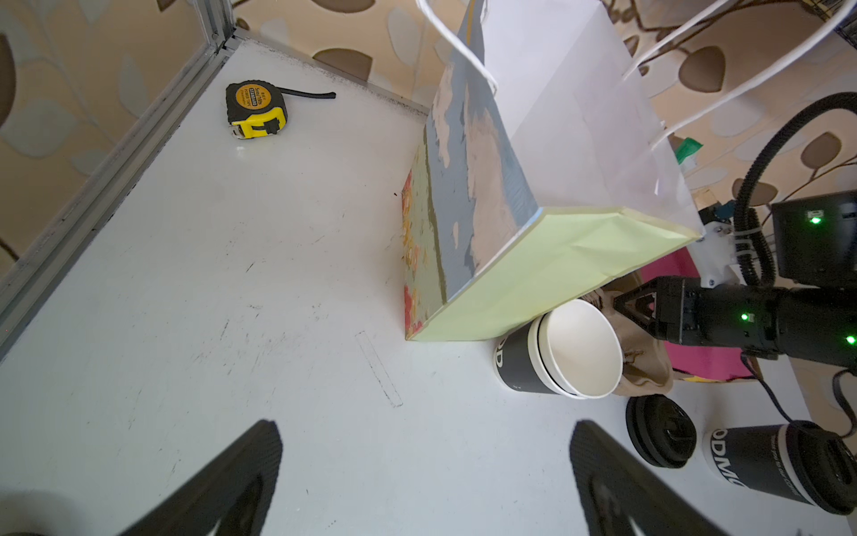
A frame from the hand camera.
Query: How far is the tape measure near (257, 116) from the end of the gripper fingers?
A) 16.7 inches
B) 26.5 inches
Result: A
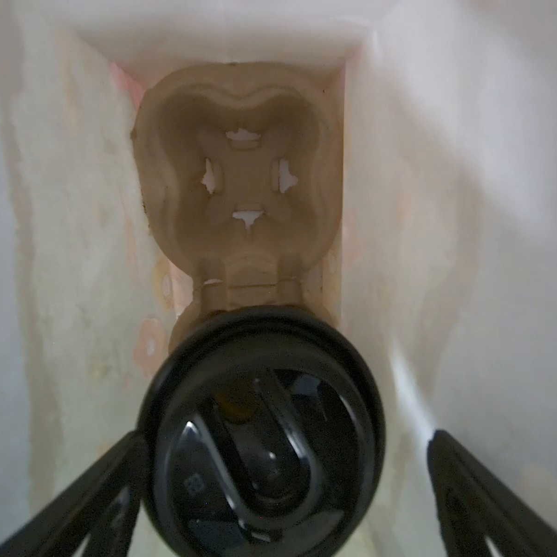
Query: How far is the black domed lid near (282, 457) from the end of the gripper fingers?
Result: 0.6 inches.
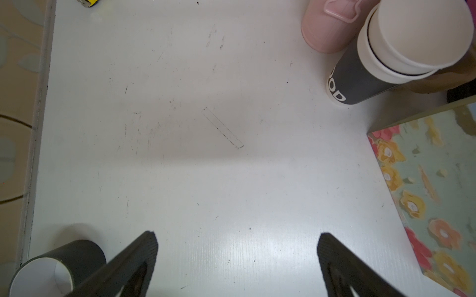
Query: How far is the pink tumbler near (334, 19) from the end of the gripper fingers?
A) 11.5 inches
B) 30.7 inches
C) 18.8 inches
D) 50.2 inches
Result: A
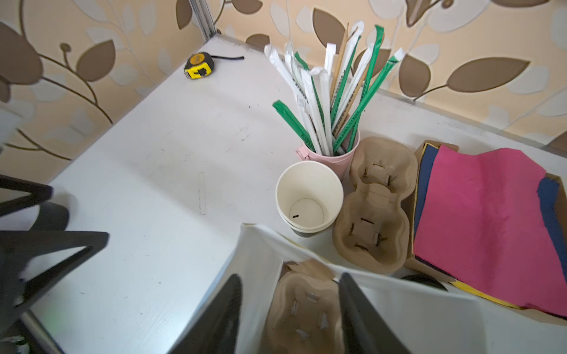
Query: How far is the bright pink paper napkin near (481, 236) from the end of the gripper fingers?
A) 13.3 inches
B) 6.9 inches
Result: A
